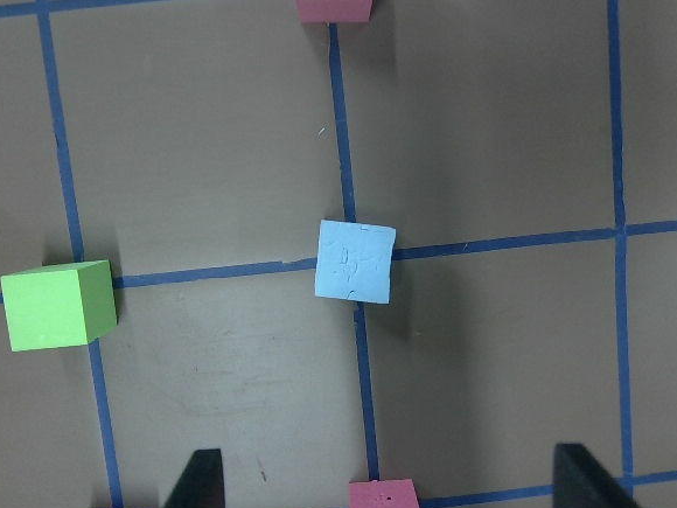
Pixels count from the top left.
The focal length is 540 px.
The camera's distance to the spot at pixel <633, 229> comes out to 484 mm.
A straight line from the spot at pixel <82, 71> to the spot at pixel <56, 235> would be 141 mm long.
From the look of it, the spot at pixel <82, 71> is 462 mm from the camera.
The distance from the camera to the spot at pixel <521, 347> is 493 mm.
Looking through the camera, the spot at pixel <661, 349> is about 495 mm away.
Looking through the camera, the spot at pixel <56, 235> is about 475 mm away.
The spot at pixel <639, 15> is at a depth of 466 mm.
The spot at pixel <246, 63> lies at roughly 464 mm from the camera.
